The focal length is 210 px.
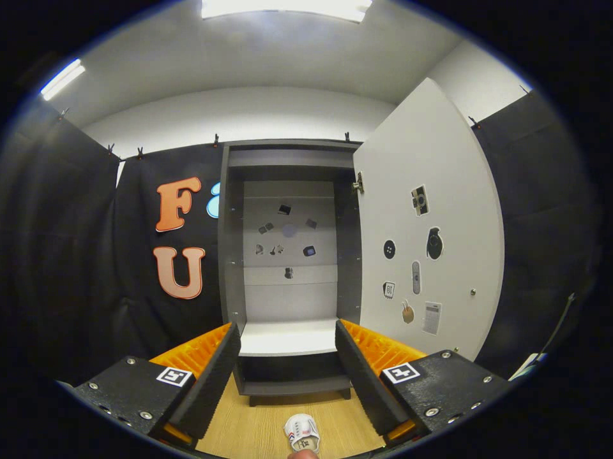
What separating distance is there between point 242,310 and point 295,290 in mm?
215

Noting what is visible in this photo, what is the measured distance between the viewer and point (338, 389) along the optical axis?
0.441 metres

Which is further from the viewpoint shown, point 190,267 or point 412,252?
point 190,267

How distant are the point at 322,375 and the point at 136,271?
101.1 centimetres

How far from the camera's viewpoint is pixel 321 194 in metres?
0.815

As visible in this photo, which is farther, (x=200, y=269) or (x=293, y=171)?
(x=200, y=269)

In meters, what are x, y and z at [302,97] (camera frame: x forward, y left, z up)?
(1.349, 0.005, 1.203)

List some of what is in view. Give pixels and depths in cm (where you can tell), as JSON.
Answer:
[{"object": "cabinet door", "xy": [430, 223], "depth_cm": 26.0}, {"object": "wooden floor", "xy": [250, 426]}, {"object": "shoe cabinet", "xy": [289, 255], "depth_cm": 75.0}]

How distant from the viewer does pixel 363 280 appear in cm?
48.5

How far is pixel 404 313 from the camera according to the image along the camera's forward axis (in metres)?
0.300

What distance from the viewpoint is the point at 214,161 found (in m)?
0.954

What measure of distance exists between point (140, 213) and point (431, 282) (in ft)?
4.009

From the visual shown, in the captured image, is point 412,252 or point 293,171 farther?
point 293,171

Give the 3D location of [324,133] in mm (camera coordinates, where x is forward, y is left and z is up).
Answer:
(1287, -132, 750)

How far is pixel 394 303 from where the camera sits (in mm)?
338

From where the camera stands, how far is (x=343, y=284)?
693 millimetres

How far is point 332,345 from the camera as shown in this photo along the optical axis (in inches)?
18.93

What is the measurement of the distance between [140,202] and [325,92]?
167.7 centimetres
